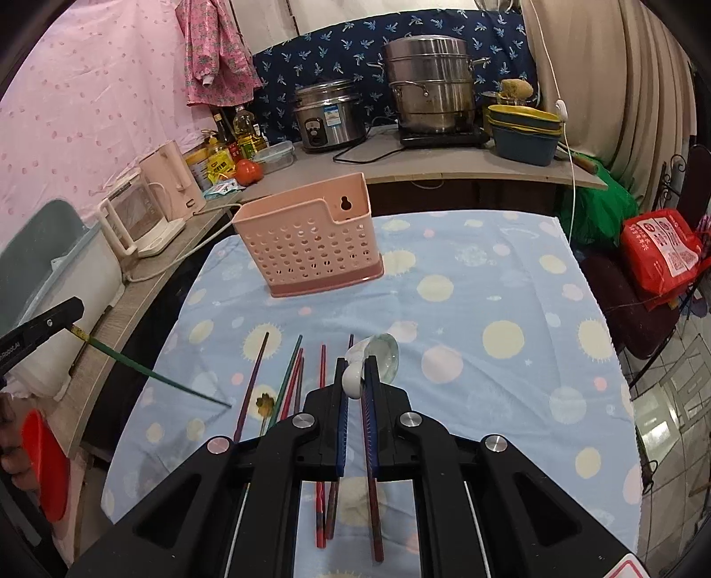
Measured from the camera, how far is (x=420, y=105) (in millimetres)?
643

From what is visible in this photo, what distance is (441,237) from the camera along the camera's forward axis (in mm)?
451

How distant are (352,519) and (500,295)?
31.9 cm

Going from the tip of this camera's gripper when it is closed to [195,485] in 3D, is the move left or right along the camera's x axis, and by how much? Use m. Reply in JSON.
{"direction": "left", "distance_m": 0.039}

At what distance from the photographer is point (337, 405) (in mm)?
83

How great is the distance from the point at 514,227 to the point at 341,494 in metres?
0.489

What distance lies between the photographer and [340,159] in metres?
0.764

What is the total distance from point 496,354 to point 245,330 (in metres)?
0.348

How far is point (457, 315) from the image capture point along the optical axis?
330 mm

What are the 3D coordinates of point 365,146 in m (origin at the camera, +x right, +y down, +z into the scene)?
(0.028, -0.531, 0.856)

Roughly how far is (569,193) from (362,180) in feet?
2.338

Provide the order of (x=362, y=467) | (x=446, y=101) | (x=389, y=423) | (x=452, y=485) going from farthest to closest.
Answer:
(x=446, y=101) → (x=362, y=467) → (x=389, y=423) → (x=452, y=485)

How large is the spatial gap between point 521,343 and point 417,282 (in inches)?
6.69

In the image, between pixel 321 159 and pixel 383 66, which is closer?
pixel 383 66

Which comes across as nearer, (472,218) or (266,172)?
(472,218)

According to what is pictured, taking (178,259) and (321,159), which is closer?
(178,259)

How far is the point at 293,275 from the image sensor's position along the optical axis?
1.325 feet

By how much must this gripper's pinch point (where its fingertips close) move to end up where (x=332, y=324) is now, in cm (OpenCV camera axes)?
(-3.5, -0.3, 23.8)

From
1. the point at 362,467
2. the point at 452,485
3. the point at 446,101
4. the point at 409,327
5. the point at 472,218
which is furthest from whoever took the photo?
the point at 446,101

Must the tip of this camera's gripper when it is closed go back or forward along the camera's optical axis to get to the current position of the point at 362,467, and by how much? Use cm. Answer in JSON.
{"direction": "forward", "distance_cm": 10.0}

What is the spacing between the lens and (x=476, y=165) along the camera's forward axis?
0.604 metres

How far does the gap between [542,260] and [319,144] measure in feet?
2.663

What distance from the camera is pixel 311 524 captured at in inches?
7.63

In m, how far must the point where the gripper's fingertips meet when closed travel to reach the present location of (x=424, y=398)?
0.168

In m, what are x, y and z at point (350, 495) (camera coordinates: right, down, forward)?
(-0.007, 0.184, 0.211)

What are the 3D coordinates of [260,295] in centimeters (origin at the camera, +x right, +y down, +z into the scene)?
(-16.5, -0.7, 44.8)

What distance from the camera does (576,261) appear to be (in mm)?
360
